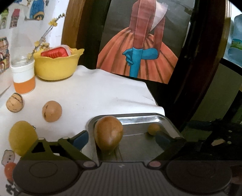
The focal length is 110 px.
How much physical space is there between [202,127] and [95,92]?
31.0cm

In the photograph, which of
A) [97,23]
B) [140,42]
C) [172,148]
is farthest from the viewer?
[140,42]

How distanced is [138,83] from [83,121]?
0.325m

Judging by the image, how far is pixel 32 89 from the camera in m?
0.269

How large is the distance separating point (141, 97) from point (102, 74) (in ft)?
0.678

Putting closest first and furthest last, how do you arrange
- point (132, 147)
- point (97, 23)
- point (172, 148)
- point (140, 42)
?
point (172, 148), point (132, 147), point (97, 23), point (140, 42)

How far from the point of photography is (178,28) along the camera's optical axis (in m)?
0.611

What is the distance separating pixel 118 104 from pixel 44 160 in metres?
0.273

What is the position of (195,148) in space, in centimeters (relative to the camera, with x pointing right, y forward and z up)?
(6.0, 7.2, -3.6)

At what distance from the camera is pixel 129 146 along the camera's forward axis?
0.677 feet

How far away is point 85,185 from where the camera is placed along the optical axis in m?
0.040

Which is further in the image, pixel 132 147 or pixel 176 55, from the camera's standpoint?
pixel 176 55

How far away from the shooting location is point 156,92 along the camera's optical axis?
3.049 feet

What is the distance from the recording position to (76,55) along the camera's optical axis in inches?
12.66

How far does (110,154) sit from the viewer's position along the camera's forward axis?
0.598ft

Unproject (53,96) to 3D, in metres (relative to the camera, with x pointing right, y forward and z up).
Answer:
(-0.197, 0.280, 0.025)

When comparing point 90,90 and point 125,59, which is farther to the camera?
point 125,59

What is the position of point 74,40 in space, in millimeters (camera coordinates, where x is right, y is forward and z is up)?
(-220, 421, 295)

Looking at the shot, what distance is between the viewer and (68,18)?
0.350m

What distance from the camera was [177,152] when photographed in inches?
2.72

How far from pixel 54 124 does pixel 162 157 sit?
0.221m

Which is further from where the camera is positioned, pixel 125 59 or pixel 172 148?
pixel 125 59

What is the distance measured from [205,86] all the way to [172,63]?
31.4 cm
